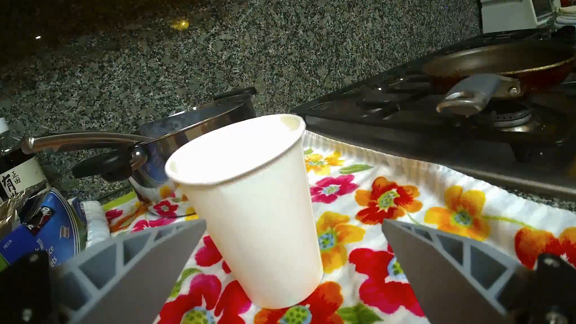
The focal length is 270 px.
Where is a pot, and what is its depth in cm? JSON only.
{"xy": [138, 158], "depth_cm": 28.3}
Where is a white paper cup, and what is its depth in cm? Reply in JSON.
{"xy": [241, 174], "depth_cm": 12.1}
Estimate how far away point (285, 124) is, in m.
0.168
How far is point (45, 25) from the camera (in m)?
0.401
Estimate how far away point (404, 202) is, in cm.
22.9
